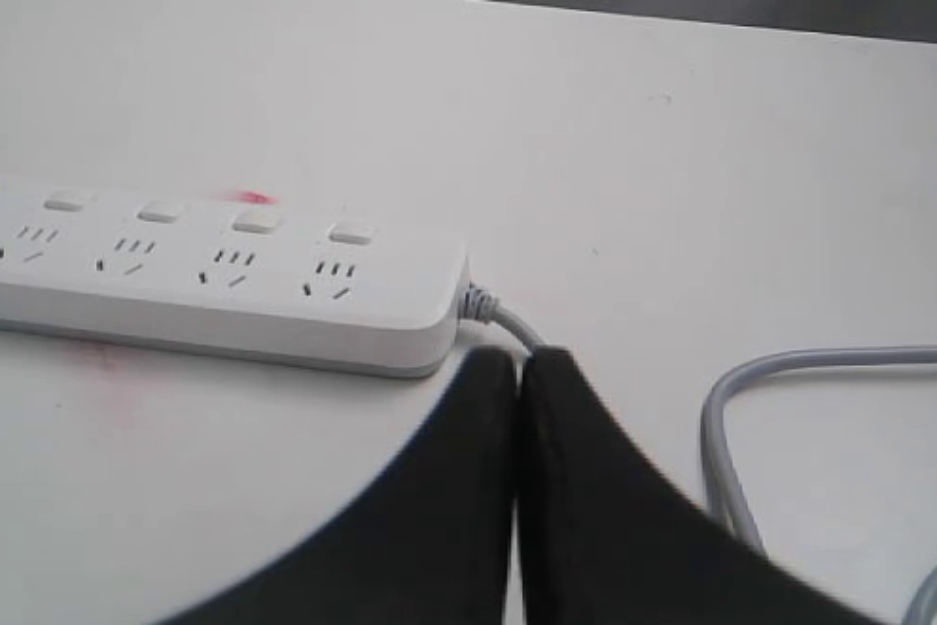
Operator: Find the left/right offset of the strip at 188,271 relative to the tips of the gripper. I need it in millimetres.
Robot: left: 128 millimetres
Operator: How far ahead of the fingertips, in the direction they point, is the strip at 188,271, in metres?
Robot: about 0.247 metres
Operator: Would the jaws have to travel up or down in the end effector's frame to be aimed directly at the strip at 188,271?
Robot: down
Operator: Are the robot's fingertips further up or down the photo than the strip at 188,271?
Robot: down
